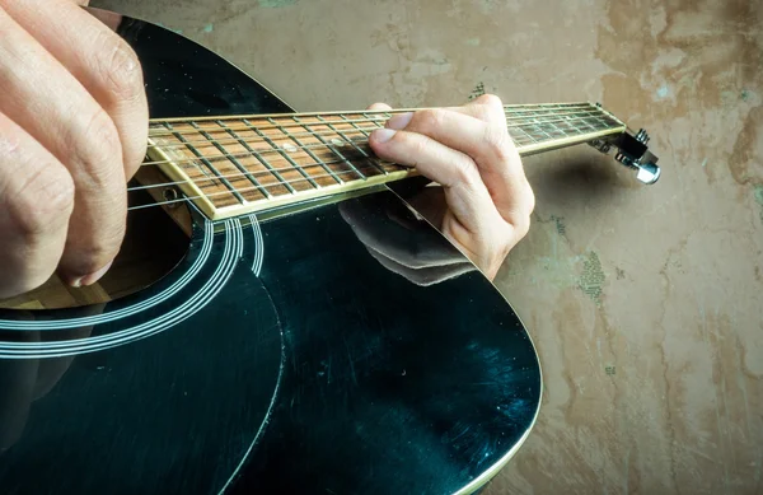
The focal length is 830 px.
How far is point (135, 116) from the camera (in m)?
0.456
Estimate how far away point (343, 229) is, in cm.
57.1
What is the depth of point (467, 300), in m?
0.564
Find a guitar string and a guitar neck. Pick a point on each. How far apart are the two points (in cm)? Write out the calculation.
Guitar string: pixel (284, 168), depth ≈ 58.0 cm
Guitar neck: pixel (323, 153), depth ≈ 61.9 cm
Gap in the image plane ≈ 2.9 cm
Depth gap = 61.9 − 58.0 = 3.9 cm
Distance = √(gap in the image plane² + depth gap²) = √(2.9² + 3.9²) = 4.9 cm
